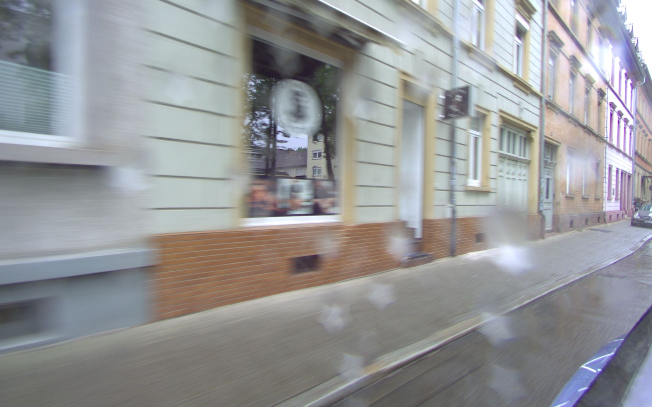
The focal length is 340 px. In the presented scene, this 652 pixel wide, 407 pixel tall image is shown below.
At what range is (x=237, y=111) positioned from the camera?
13.3 feet

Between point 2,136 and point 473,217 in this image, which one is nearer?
point 2,136

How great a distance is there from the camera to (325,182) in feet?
17.4

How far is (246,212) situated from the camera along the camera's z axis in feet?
14.3

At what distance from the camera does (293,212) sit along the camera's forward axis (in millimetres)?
4897

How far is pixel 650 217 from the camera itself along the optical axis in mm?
19203

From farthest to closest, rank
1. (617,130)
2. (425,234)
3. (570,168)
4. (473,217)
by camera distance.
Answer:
(617,130), (570,168), (473,217), (425,234)

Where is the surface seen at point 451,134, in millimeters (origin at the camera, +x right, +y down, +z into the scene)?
(2887, -1395, 7485)

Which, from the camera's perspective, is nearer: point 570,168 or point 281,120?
point 281,120

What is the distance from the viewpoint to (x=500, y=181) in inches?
389

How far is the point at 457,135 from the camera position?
7.59 m

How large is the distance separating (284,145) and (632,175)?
28940 millimetres

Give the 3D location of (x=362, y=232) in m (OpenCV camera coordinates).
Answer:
(0.66, 0.51, 5.48)

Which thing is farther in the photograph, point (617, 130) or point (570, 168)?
point (617, 130)

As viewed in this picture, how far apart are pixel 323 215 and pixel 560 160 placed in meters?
12.6

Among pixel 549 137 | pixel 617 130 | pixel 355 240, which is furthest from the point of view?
pixel 617 130

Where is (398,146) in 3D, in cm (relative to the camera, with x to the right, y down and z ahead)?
(142, -94, 622)

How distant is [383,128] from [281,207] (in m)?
2.46

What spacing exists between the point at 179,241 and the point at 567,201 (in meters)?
15.7

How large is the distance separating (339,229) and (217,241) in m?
1.96

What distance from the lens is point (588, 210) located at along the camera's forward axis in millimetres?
16433

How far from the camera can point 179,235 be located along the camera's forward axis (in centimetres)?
356

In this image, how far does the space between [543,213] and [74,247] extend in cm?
1315
